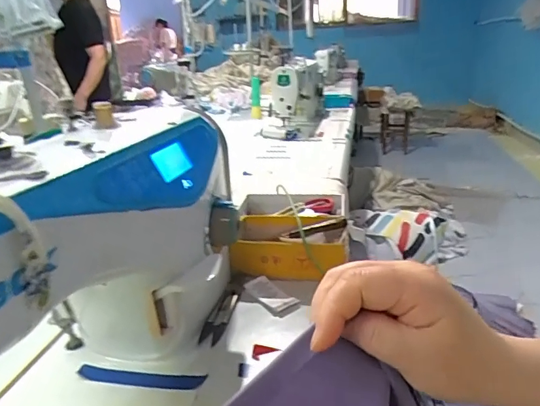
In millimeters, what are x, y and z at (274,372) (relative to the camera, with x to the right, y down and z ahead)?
(3, 92, 236)

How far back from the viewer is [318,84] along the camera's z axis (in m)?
1.711

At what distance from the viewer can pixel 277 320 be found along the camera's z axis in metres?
0.471

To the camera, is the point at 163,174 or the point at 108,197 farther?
the point at 163,174

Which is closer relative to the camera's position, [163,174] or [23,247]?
[23,247]

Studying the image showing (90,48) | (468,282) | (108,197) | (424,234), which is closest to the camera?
(108,197)

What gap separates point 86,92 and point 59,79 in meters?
0.142

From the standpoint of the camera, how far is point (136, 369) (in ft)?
1.385

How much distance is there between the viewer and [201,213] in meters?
0.460

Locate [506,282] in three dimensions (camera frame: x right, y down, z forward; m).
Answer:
(0.999, 0.336, 1.850)

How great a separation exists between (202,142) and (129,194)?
0.145m

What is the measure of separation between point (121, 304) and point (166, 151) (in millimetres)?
167

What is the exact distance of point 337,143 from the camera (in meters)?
1.352

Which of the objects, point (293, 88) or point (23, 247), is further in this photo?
point (293, 88)

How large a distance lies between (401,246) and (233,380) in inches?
36.96

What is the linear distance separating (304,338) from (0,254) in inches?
6.46

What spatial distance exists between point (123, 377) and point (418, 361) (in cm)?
29.6

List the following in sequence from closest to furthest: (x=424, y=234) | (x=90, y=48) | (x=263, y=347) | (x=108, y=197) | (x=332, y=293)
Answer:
(x=332, y=293), (x=108, y=197), (x=263, y=347), (x=424, y=234), (x=90, y=48)

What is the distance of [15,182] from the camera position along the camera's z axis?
25.5cm

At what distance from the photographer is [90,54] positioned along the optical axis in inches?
86.07

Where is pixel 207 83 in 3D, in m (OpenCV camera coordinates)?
(-0.366, -0.700, 2.567)

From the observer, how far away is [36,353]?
0.440 m

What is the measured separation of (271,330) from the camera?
452 mm
